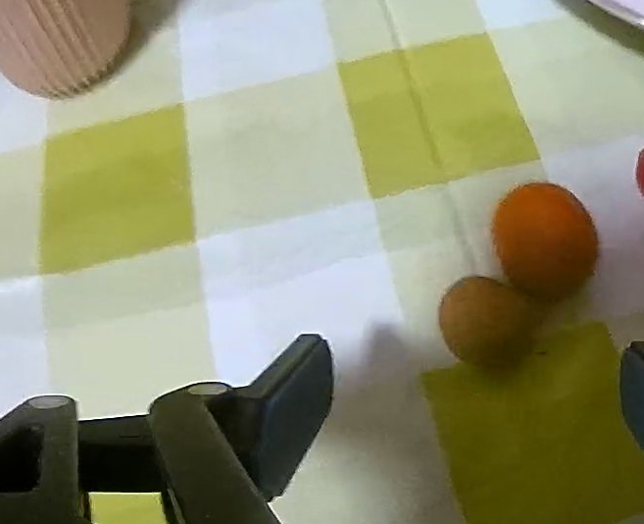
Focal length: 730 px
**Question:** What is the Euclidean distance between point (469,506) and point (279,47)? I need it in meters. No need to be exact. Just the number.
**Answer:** 0.17

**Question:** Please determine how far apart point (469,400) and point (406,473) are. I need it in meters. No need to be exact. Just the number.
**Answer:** 0.03

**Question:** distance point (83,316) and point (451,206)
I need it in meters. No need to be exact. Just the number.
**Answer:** 0.12

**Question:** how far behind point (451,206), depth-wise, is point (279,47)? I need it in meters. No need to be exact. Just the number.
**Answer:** 0.04

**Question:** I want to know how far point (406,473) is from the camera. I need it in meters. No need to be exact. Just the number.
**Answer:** 0.19

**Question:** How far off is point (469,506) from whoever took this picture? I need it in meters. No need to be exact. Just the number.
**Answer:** 0.19

